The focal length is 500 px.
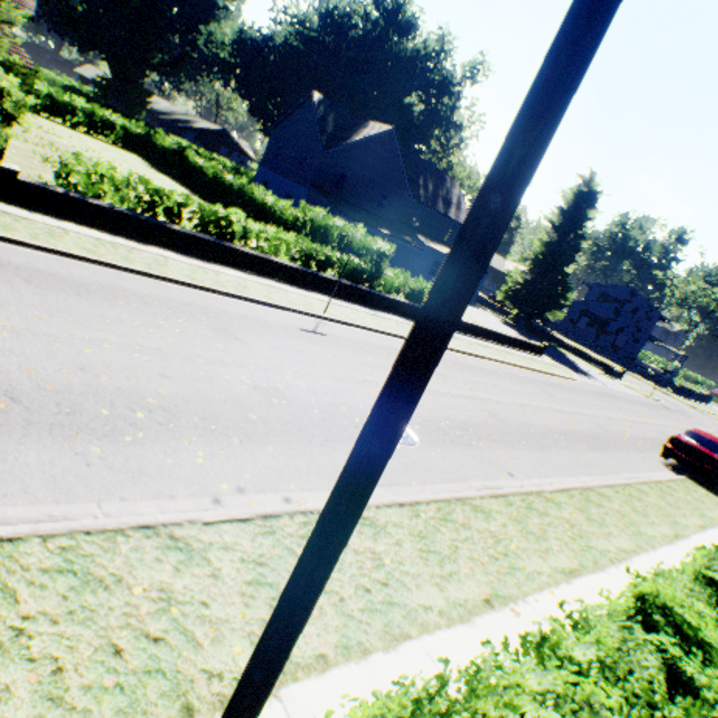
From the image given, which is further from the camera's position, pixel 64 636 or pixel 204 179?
pixel 204 179

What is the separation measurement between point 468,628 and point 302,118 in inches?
1750

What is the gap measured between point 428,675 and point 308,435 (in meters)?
4.33

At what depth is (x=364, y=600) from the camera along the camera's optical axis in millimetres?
5648

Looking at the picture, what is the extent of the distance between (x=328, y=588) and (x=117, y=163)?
32702 millimetres

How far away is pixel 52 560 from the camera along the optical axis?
4446mm

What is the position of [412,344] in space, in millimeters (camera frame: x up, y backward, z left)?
(89, -2651, -287)

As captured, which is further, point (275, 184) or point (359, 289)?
point (275, 184)

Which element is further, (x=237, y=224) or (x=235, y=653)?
(x=237, y=224)

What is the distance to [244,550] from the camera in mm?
5528

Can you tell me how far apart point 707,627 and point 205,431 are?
6.27m

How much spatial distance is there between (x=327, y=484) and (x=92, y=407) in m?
3.44

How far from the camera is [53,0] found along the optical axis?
6163 centimetres

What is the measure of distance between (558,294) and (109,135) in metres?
42.9

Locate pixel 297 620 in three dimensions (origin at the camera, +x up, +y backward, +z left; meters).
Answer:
(-1.55, -3.14, 0.37)

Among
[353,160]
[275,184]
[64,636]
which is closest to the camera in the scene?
[64,636]

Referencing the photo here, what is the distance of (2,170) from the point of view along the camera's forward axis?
12.8m

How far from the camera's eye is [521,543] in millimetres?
8385

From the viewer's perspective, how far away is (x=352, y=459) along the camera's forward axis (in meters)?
2.87

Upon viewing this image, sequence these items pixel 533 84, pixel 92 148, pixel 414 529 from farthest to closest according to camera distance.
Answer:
pixel 92 148 → pixel 414 529 → pixel 533 84

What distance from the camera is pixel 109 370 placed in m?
7.83

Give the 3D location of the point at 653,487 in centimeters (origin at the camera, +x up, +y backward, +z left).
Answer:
(-377, -1519, -883)

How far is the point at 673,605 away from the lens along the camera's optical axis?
507 cm
